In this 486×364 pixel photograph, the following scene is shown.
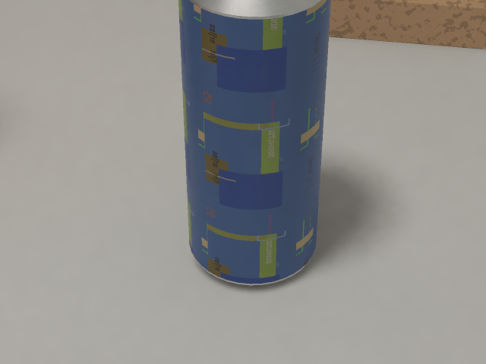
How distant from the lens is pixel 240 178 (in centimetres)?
40.0

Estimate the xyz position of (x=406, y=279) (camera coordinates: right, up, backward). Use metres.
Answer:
(0.067, -0.040, -0.445)

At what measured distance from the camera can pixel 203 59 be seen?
1.224 ft

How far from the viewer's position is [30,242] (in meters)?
0.461

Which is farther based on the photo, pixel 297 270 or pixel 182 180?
pixel 182 180

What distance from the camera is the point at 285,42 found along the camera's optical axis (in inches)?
14.29

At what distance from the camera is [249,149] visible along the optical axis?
1.282 ft

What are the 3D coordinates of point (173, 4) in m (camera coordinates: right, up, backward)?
(-0.038, 0.098, -0.604)

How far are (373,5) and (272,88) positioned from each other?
0.674ft

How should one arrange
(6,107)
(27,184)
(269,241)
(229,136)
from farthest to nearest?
(6,107), (27,184), (269,241), (229,136)

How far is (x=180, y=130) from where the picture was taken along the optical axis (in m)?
0.519

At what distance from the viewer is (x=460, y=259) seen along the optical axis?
453 mm

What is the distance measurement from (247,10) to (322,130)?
7.3 centimetres

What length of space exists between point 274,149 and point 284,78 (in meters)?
0.031

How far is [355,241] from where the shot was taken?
46.2 centimetres

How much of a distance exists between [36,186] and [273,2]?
178 mm

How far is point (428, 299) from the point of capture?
0.437 metres

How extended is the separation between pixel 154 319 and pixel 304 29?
0.135 m

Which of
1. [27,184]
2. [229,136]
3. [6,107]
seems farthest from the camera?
[6,107]

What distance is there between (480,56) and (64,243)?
24.2 centimetres

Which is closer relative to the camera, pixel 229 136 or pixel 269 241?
pixel 229 136

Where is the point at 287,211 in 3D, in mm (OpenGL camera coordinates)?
(17, -11, -415)
